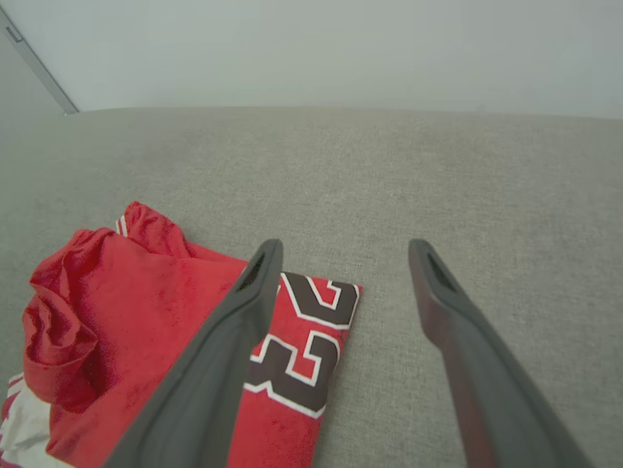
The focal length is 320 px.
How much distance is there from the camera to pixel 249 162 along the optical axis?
1.166 feet

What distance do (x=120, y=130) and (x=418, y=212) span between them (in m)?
0.453

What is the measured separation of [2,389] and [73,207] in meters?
0.188

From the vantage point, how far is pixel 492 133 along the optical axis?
328 millimetres

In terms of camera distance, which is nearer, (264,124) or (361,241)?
(361,241)

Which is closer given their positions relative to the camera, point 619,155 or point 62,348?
point 62,348

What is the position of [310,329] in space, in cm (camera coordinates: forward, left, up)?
(19.0, 0.0, -5.7)

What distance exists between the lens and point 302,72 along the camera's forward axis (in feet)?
1.969

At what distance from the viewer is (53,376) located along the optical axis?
177 millimetres

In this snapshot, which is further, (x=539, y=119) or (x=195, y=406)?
(x=539, y=119)

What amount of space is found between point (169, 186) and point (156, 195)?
0.051ft

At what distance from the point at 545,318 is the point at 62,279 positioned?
0.322 m

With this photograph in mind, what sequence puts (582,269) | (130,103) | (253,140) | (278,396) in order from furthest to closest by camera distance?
(130,103) → (253,140) → (582,269) → (278,396)

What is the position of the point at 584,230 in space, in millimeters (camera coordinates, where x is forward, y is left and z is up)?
(221, -209, 3)

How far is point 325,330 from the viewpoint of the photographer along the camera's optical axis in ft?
0.622

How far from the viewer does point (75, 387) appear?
0.180 meters

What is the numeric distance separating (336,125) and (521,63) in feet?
1.081

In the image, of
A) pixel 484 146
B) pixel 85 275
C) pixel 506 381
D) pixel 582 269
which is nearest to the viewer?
pixel 506 381

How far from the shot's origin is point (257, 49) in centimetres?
59.9

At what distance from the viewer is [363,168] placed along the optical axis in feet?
1.030

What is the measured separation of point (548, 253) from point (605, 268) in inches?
1.47

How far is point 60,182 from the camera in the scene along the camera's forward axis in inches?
15.71

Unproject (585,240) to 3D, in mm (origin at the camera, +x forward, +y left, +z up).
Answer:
(215, -204, -5)
